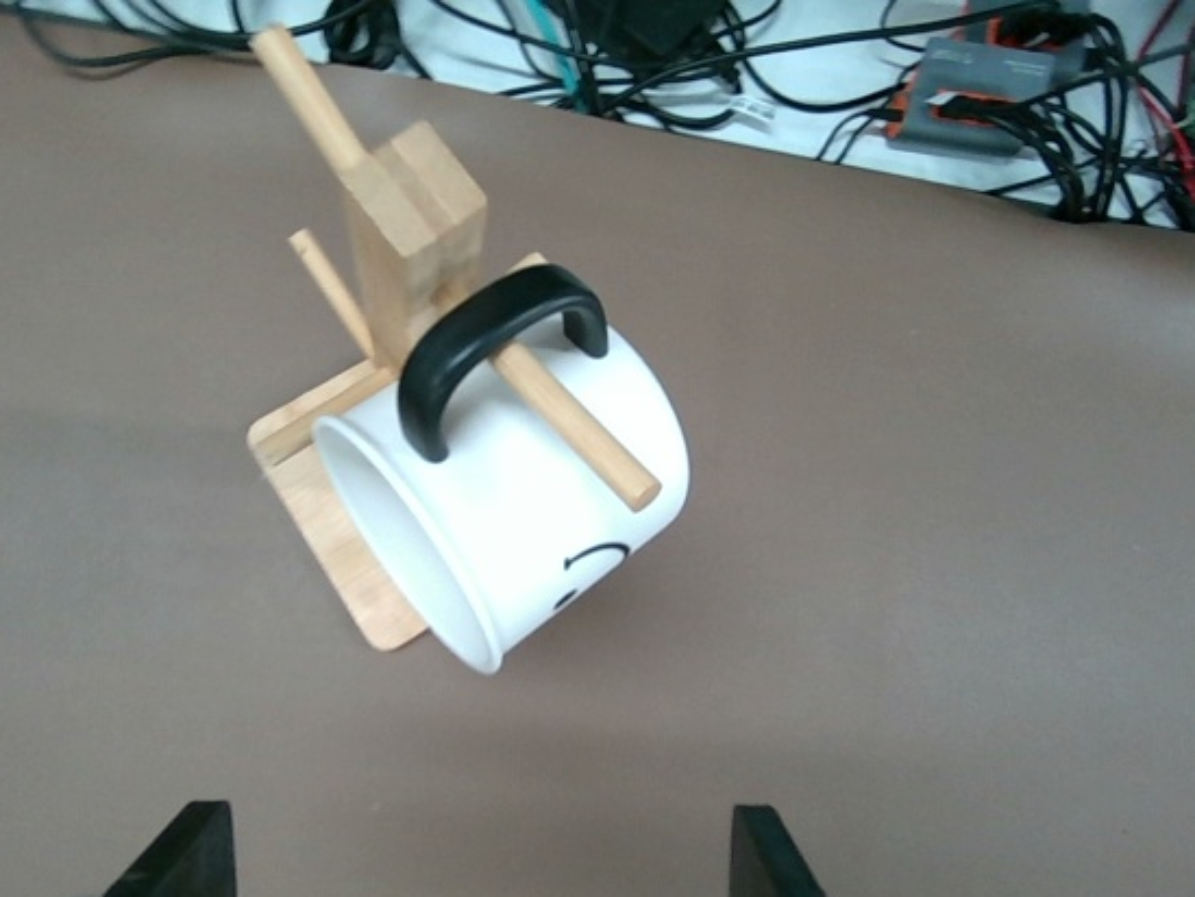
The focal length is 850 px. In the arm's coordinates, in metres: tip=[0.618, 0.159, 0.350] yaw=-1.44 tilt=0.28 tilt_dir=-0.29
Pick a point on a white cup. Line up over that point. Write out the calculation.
White cup: at (493, 534)
Where the gripper would land: (455, 731)
Offset right in the picture ≈ 0.005 m
Offset up in the picture ≈ 0.071 m
Picture right, in the arm's axes = (cos(yaw), sin(yaw)) = (cos(-1.44), sin(-1.44)) = (0.130, -0.991)
Picture up, in the arm's axes = (-sin(yaw), cos(yaw)) = (0.991, 0.130)
Move = offset right × picture right + offset up × picture up = 0.005 × (0.130, -0.991) + 0.071 × (0.991, 0.130) = (0.071, 0.004) m
Goal = tip + move = (0.618, 0.159) + (0.071, 0.004) = (0.689, 0.163) m
Length of the move = √(0.071² + 0.004²) = 0.071 m
Lined up already (within 0.02 m)? 0.071 ≥ 0.02, so no
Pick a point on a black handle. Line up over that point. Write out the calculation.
Black handle: at (508, 305)
Where the gripper would land: (455, 731)
Offset right in the picture ≈ 0.008 m
Offset up in the picture ≈ 0.124 m
Picture right, in the arm's axes = (cos(yaw), sin(yaw)) = (cos(-1.44), sin(-1.44)) = (0.130, -0.991)
Picture up, in the arm's axes = (-sin(yaw), cos(yaw)) = (0.991, 0.130)
Move = offset right × picture right + offset up × picture up = 0.008 × (0.130, -0.991) + 0.124 × (0.991, 0.130) = (0.124, 0.008) m
Goal = tip + move = (0.618, 0.159) + (0.124, 0.008) = (0.742, 0.167) m
Length of the move = √(0.124² + 0.008²) = 0.124 m
Lined up already (within 0.02 m)? 0.124 ≥ 0.02, so no
